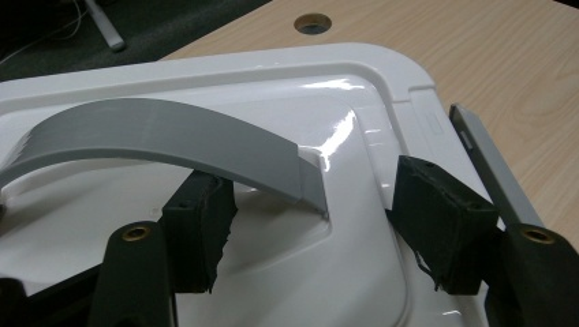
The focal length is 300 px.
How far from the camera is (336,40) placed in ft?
1.205

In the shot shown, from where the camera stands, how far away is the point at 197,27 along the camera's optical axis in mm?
1511

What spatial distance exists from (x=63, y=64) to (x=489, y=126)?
5.769 feet

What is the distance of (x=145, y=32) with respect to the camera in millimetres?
1523

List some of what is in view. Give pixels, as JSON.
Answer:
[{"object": "grey curved carry handle", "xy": [164, 136]}, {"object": "white glossy lid", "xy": [355, 82]}]

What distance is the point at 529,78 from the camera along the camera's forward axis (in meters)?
0.312

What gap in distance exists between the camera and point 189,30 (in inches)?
59.26

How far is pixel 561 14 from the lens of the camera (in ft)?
1.202

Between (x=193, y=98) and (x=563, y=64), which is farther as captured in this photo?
(x=563, y=64)

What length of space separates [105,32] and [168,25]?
305 millimetres

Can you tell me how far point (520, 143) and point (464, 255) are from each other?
0.874ft

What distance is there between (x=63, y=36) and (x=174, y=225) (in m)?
1.992

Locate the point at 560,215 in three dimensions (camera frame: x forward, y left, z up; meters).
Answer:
(0.231, -0.213, -0.041)

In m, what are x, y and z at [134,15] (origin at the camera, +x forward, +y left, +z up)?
(1.618, 0.852, 0.817)

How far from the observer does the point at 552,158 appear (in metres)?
0.258

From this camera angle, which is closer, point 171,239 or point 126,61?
point 171,239

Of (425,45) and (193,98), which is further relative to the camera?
(425,45)

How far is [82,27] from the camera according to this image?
157.4 centimetres
